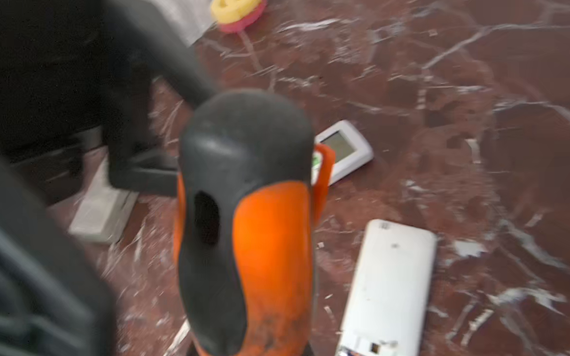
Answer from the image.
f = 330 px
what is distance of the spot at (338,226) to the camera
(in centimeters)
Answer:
33.9
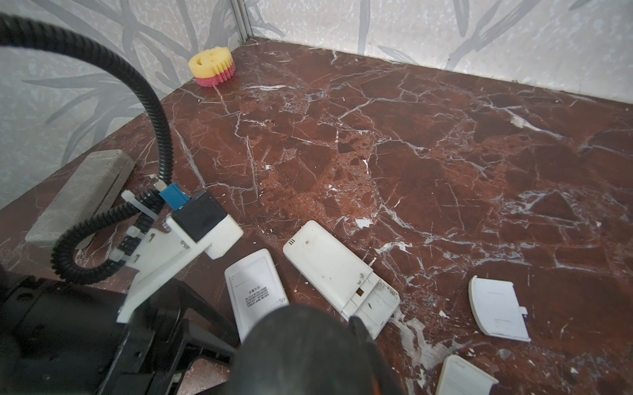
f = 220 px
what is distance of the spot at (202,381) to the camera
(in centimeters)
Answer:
21.4
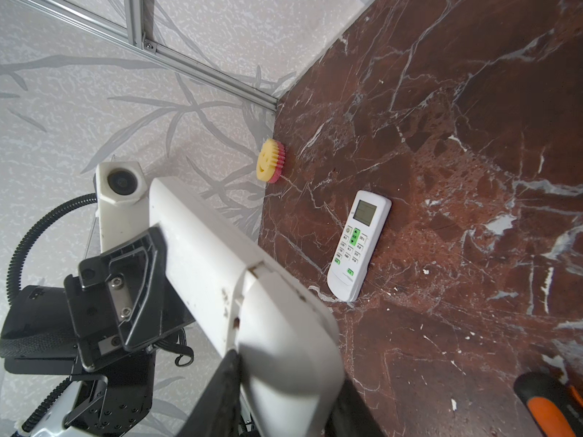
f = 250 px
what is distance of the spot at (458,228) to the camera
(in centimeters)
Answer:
25.5
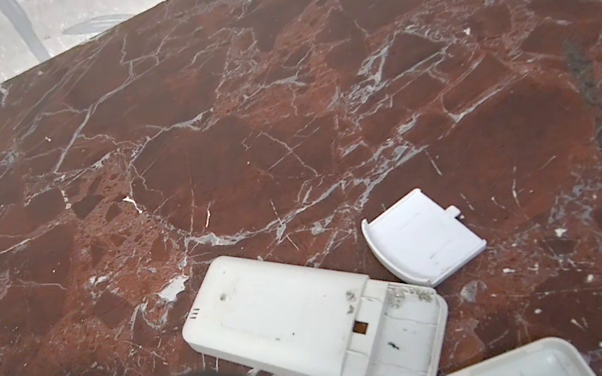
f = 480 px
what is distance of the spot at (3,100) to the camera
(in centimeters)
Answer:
53.8
